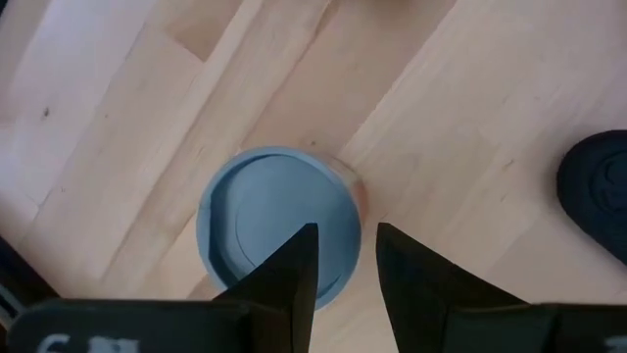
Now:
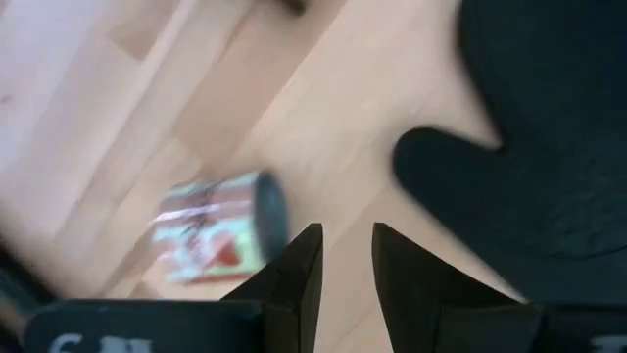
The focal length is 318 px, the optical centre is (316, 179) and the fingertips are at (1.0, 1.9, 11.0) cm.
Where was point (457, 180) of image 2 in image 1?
out of view
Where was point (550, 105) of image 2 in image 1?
out of view
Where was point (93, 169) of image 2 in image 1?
[148, 189]
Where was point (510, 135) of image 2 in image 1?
out of view
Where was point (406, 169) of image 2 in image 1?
[575, 191]
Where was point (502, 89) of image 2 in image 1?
out of view
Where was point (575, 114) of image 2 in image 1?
out of view
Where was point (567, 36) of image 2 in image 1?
out of view
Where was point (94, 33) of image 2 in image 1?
[149, 30]
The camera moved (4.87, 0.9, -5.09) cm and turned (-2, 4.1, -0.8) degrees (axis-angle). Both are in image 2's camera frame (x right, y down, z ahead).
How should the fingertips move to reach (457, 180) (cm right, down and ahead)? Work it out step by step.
Match in image 1: out of view, so can't triangulate
Depth ~ 18.9 cm
Right of the camera = (x - centre x) * depth / focal length = (457 - 316) * 18.9 / 318 = 8.4 cm
Down from the camera = (y - centre y) * depth / focal length = (180 - 179) * 18.9 / 318 = 0.1 cm
Offset = (right, down, depth) - fingertips = (8.4, 0.1, 18.9) - (1.0, 1.9, 11.0) = (7.4, -1.8, 7.9) cm
Between the fingers? no
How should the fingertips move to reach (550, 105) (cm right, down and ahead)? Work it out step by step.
Match in image 1: out of view, so can't triangulate
Depth ~ 17.8 cm
Right of the camera = (x - centre x) * depth / focal length = (550 - 316) * 17.8 / 318 = 13.1 cm
Down from the camera = (y - centre y) * depth / focal length = (105 - 179) * 17.8 / 318 = -4.1 cm
Offset = (right, down, depth) - fingertips = (13.1, -4.1, 17.8) - (1.0, 1.9, 11.0) = (12.1, -6.0, 6.8) cm
Between the fingers? no
